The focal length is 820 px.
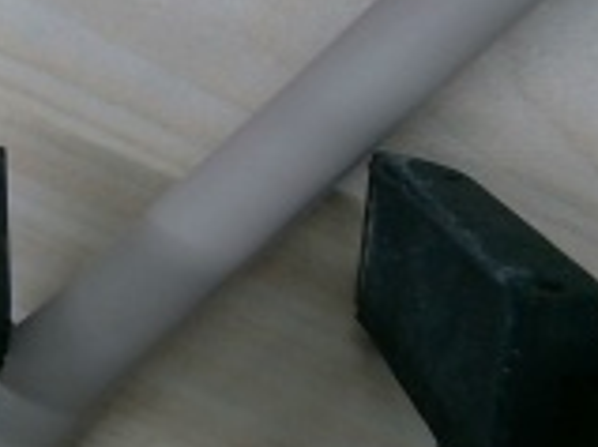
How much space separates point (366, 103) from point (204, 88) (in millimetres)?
24

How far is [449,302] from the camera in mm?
82

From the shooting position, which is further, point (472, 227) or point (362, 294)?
point (362, 294)

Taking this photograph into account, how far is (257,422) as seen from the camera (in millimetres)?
116

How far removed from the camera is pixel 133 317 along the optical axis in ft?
0.352

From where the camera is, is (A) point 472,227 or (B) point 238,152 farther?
(B) point 238,152

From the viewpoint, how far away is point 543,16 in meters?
0.122

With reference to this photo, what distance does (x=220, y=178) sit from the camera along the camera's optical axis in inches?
4.31

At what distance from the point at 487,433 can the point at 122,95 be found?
0.219 ft

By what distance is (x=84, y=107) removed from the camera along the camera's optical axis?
0.115 meters

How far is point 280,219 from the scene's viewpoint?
111 mm

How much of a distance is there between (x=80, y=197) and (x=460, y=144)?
54mm

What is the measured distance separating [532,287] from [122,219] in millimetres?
61

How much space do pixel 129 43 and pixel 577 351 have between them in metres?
0.072

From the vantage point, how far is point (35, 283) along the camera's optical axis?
113 mm

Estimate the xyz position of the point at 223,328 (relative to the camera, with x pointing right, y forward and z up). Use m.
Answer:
(-0.011, 0.116, -0.015)

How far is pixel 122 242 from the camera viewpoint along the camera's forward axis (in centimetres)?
11.0

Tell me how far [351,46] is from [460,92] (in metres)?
0.018

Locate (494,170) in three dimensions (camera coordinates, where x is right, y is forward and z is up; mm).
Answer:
(26, 120, 7)

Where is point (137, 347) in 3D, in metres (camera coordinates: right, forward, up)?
(-0.022, 0.109, -0.017)

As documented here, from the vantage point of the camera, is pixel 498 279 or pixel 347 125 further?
pixel 347 125
